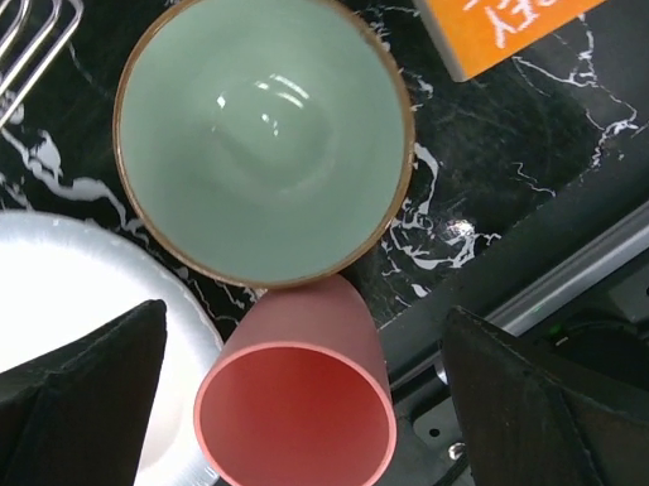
**Question:** Taking the orange book as the reference point, is the mint-green bowl at <263, 118> to the right or to the left in the picture?
**Answer:** left

**Question:** On screen, must the orange book move down or up to reach the mint-green bowl at <263, 118>?
**Answer:** down

